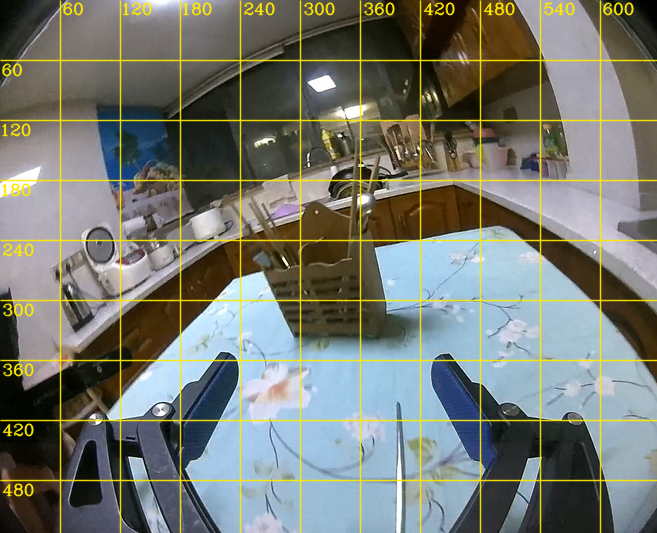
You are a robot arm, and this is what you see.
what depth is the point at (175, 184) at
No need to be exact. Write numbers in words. seven feet
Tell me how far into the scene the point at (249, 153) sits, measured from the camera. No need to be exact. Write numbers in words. seven feet
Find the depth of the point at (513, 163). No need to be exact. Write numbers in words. four feet
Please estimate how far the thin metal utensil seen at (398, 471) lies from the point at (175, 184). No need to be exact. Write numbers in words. eight feet
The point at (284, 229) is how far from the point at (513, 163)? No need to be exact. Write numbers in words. five feet
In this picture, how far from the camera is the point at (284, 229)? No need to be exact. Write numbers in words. five feet
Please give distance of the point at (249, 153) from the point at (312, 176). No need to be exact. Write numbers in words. two feet
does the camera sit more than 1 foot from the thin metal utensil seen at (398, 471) no
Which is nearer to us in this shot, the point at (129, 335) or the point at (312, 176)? the point at (129, 335)
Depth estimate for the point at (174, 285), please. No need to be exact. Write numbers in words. four feet
